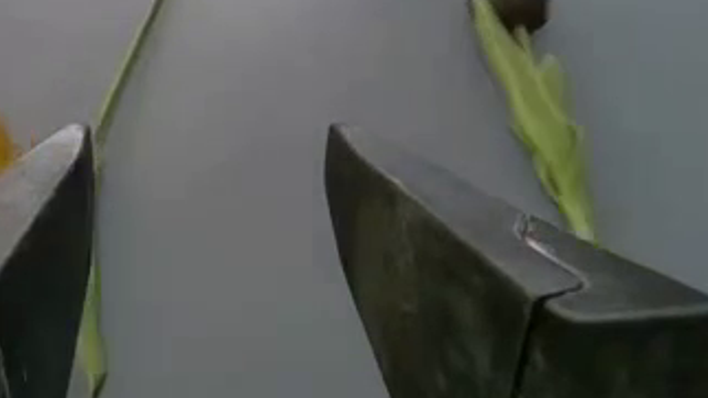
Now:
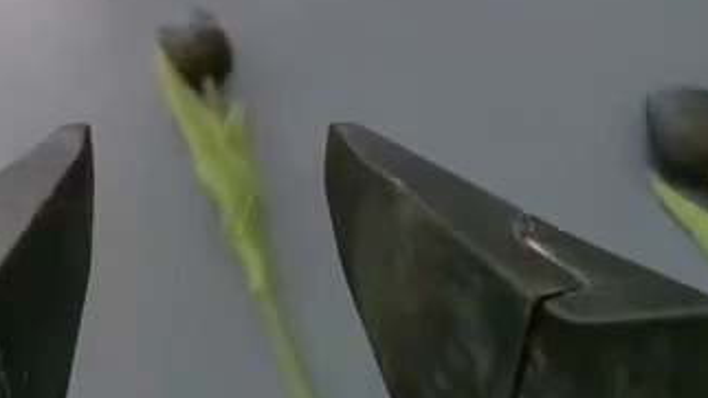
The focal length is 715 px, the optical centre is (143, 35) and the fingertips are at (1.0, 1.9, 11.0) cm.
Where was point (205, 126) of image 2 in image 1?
[525, 74]
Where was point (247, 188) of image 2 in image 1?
[570, 141]
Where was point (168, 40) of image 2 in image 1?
out of view
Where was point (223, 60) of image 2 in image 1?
[540, 9]
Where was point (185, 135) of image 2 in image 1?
[502, 82]
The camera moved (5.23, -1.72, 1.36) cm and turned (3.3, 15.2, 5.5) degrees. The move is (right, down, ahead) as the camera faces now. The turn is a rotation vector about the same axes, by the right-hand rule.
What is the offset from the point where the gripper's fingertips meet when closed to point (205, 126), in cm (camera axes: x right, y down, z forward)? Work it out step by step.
Match in image 1: (525, 74)
Lens distortion: small
Without the rotation = (525, 74) rotated by (-3.3, -15.2, -5.5) degrees = (312, 85)
Parallax in x = 312 − 205 = 107 px
Pixels from centre = 312 − 143 = 169 px
Depth = (focal length × move right − pixels from centre × move ahead) / parallax = (715 × 5.23 − 169 × 1.36) / 107 = (3739.45 − 229.84) / 107 = 3509.61 / 107 = 32.8 cm
Right of the camera = (x − centre x) × depth / focal length = (205 − 143) × 32.8 / 715 = 2.8 cm
Down from the camera = (y − centre y) × depth / focal length = (126 − 35) × 32.8 / 715 = 4.2 cm
From the fingertips = (right, down, depth) − fingertips = (2.8, 4.2, 32.8) − (1.0, 1.9, 11.0) = (1.8, 2.3, 21.8) cm
If I closed now, would that point be between the fingertips? no
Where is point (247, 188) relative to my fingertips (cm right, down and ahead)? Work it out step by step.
Match in image 1: (570, 141)
Lens distortion: small
Without the rotation = (570, 141) rotated by (-3.3, -15.2, -5.5) degrees = (355, 141)
Parallax in x = 355 − 247 = 108 px
Pixels from centre = 355 − 143 = 212 px
Depth = (focal length × move right − pixels from centre × move ahead) / parallax = (715 × 5.23 − 212 × 1.36) / 108 = (3739.45 − 288.32) / 108 = 3451.13 / 108 = 32.0 cm
Right of the camera = (x − centre x) × depth / focal length = (247 − 143) × 32.0 / 715 = 4.7 cm
Down from the camera = (y − centre y) × depth / focal length = (188 − 35) × 32.0 / 715 = 6.8 cm
From the fingertips = (right, down, depth) − fingertips = (4.7, 6.8, 32.0) − (1.0, 1.9, 11.0) = (3.7, 4.9, 21.0) cm
If I closed now, would that point be between the fingertips? no
